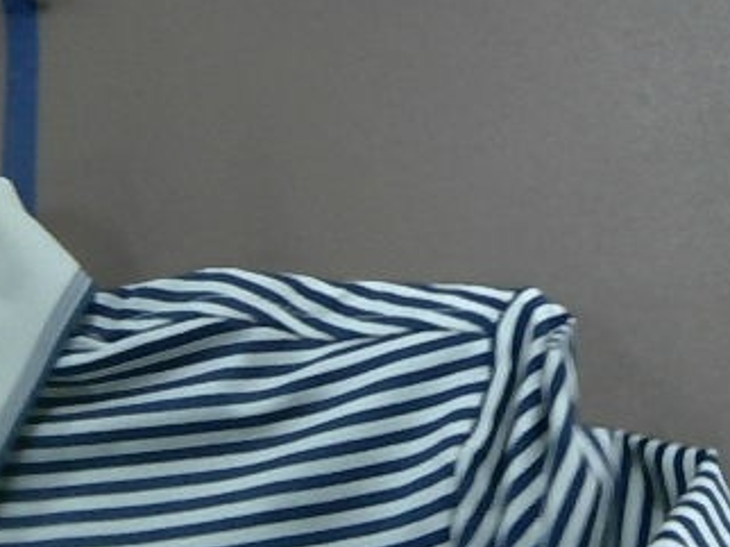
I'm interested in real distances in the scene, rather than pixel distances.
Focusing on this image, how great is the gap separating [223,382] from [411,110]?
0.290ft

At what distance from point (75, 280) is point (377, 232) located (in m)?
0.076

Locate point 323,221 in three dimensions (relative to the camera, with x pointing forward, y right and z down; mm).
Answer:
(282, -11, -14)

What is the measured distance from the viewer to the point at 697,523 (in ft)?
0.656

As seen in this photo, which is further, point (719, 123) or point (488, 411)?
point (719, 123)

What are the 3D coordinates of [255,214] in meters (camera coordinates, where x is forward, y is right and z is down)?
(0.288, -0.029, -0.016)

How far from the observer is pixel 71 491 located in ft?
0.871

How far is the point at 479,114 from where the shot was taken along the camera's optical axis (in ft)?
0.931

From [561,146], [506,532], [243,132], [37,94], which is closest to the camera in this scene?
[506,532]

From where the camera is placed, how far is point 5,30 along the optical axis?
330 mm

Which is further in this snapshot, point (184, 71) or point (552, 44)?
point (184, 71)

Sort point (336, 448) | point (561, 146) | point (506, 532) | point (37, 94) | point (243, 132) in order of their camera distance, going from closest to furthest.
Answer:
1. point (506, 532)
2. point (336, 448)
3. point (561, 146)
4. point (243, 132)
5. point (37, 94)

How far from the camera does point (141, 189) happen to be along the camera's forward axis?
0.978 feet

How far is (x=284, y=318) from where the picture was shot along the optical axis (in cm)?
26.7

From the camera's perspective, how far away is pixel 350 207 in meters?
0.282

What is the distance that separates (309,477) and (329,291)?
0.046 metres

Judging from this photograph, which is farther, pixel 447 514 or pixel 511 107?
pixel 511 107

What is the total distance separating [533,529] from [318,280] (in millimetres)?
84

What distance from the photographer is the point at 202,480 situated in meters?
0.260

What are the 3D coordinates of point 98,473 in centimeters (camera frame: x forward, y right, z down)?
(26.6, -6.2, 4.7)

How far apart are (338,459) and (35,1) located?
178 mm

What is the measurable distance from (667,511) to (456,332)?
63mm

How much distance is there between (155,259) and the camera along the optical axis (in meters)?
0.289
